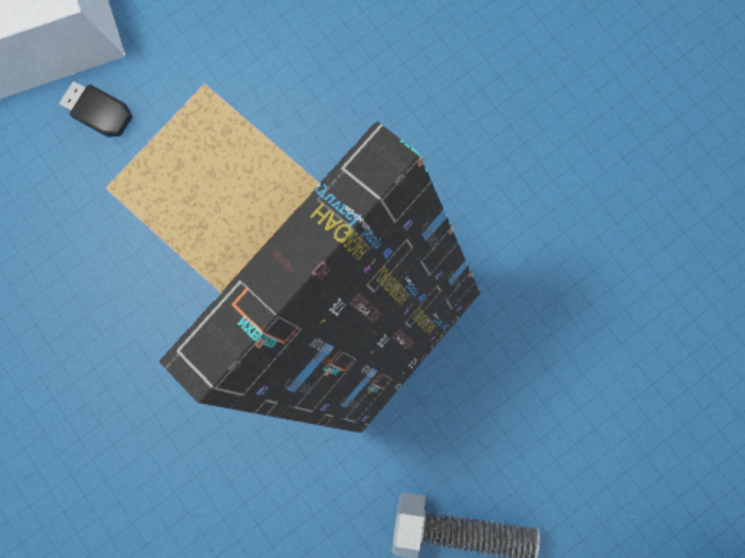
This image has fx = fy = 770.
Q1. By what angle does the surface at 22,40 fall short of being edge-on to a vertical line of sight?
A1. 0 degrees

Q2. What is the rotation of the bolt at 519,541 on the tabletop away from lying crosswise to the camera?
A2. 8 degrees

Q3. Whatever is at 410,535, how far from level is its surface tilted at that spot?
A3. 0 degrees

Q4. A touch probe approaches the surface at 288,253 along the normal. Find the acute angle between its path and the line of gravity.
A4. 13 degrees

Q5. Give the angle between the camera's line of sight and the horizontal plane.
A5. 84 degrees

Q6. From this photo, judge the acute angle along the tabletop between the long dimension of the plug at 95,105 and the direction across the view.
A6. 29 degrees

